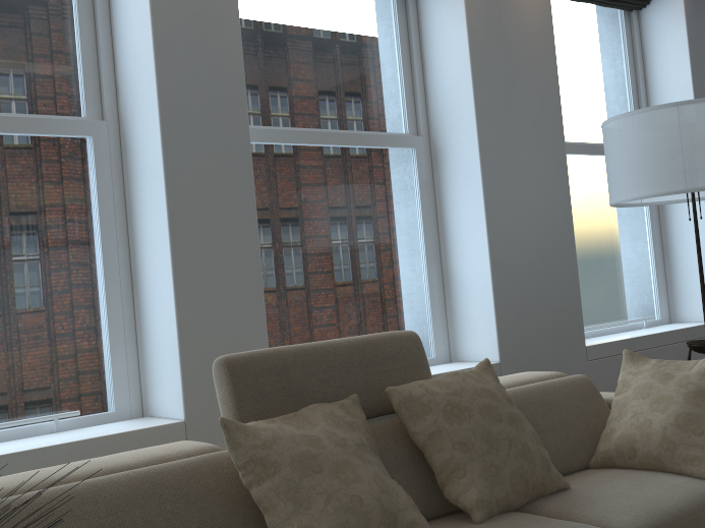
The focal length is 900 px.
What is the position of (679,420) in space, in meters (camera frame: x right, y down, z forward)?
(1.09, 0.52, 3.05)

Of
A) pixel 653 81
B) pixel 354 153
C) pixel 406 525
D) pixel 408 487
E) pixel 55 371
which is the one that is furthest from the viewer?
pixel 653 81

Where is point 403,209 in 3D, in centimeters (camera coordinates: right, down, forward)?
(25, -28, 454)

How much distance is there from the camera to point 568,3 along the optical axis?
5636 mm

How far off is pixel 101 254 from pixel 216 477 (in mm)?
1388

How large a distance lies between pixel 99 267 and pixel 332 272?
1.15 meters

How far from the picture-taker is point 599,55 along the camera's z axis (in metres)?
5.81

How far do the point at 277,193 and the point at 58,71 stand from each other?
3.54ft

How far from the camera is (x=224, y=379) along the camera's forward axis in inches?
101

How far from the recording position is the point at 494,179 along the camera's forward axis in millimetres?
4488

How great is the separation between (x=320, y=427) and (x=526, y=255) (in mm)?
2349

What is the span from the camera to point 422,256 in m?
4.60

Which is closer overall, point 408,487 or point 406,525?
point 406,525

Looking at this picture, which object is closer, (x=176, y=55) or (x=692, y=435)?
(x=692, y=435)

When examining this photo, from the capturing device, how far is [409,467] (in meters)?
2.75

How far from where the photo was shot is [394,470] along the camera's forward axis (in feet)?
8.88

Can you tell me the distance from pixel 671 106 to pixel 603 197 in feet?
6.66

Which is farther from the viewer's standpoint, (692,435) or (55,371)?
(55,371)

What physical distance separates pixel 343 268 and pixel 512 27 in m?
1.57

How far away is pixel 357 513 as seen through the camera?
2.32 m

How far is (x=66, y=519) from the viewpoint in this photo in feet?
6.90

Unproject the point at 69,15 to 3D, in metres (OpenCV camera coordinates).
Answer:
(-1.11, -0.97, 3.50)

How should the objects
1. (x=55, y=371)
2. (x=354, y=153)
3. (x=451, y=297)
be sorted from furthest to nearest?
(x=451, y=297), (x=354, y=153), (x=55, y=371)
